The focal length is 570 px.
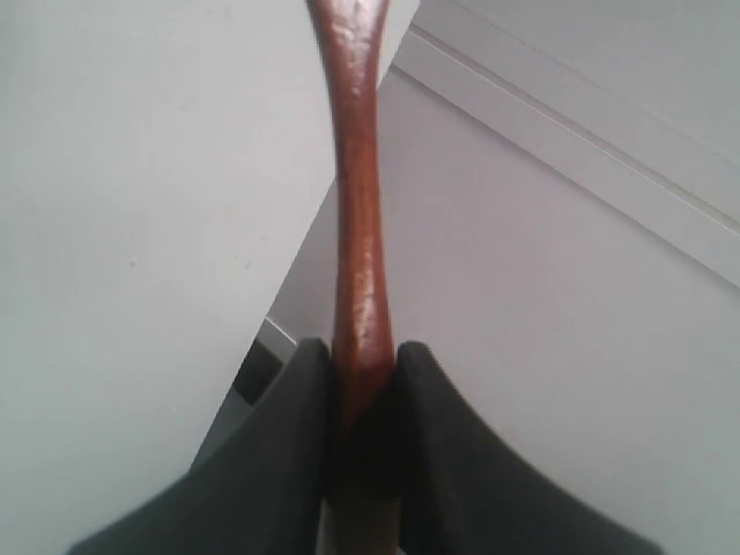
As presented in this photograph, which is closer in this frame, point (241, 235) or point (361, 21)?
point (361, 21)

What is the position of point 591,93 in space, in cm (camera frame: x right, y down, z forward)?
(27.0, -19.2, 69.8)

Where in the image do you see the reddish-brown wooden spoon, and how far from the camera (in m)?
[355,175], 0.107 m

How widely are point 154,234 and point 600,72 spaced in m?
0.578

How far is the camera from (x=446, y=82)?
2.525 feet

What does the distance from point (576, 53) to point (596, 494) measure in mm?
596

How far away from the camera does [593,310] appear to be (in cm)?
75.9

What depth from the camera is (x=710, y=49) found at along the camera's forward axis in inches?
25.00

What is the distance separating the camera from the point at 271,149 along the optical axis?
0.377 metres

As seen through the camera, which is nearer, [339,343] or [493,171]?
[339,343]

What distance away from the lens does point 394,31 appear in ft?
1.458

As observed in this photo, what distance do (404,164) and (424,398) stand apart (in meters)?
0.751

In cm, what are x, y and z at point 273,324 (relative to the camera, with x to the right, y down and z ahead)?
(-17.0, 13.0, 101.5)

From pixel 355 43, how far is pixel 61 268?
0.766 ft

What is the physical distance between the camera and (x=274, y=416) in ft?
0.287

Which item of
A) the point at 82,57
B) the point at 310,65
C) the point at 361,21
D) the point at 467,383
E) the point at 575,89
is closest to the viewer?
the point at 361,21

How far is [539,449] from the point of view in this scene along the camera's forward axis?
2.738 feet

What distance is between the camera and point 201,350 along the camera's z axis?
1.486 feet
